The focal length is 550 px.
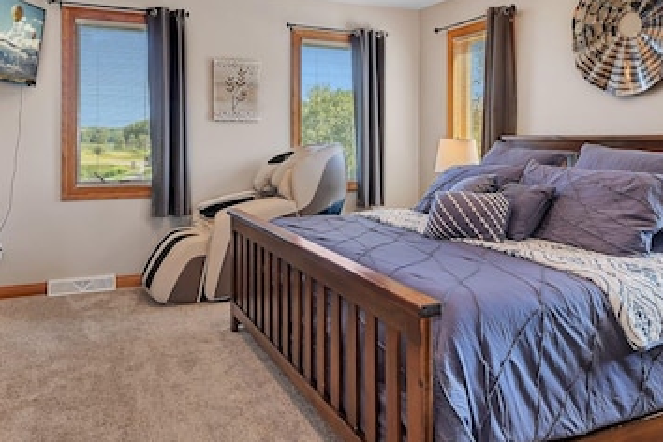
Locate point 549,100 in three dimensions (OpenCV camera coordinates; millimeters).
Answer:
(1618, -907, 3974)

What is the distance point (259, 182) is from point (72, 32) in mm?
1904

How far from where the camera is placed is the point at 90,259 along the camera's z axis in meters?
4.40

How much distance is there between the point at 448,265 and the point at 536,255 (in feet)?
1.31

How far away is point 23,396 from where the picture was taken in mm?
2662

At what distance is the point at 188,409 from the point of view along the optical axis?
2548mm

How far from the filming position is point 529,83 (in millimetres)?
4137

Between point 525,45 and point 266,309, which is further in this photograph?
point 525,45

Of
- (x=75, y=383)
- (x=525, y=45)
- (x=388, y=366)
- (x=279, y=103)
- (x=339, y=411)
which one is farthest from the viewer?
(x=279, y=103)

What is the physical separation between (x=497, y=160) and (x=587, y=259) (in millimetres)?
1559

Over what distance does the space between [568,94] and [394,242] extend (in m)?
2.17

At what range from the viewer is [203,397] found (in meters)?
2.65

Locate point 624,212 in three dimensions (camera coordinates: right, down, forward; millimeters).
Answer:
(1237, -46, 2327)

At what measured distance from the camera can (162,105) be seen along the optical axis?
4308 mm

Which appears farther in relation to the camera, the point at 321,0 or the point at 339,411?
the point at 321,0

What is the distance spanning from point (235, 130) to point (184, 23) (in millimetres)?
996

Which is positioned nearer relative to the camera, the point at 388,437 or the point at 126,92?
the point at 388,437

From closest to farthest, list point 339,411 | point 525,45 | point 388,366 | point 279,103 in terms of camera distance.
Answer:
1. point 388,366
2. point 339,411
3. point 525,45
4. point 279,103

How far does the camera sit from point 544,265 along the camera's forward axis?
2.05 m

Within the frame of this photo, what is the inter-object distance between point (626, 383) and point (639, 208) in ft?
2.64

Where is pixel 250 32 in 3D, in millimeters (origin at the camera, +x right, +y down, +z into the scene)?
(-726, -1687, 4688)

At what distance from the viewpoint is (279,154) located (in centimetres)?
487

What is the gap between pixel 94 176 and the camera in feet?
14.4
